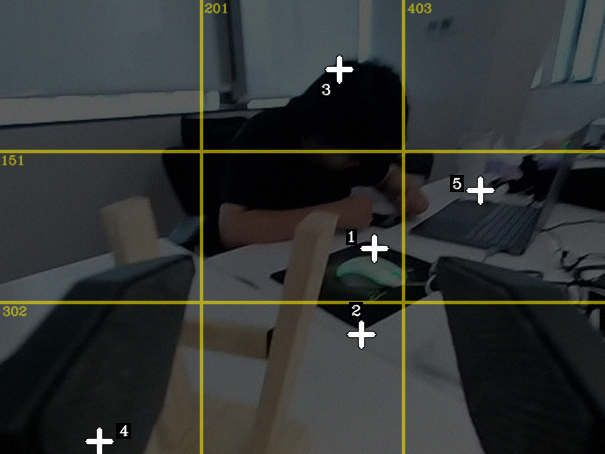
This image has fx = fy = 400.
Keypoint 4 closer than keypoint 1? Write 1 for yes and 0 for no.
1
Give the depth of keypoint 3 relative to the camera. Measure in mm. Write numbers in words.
Nine hundred twelve millimetres.
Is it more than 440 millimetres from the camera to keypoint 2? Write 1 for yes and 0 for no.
1
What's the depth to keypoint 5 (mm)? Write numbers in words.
One thousand two hundred twenty-five millimetres.
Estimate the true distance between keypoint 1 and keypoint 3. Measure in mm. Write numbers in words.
Four hundred five millimetres.
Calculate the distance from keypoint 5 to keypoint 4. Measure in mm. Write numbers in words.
One thousand three hundred five millimetres.
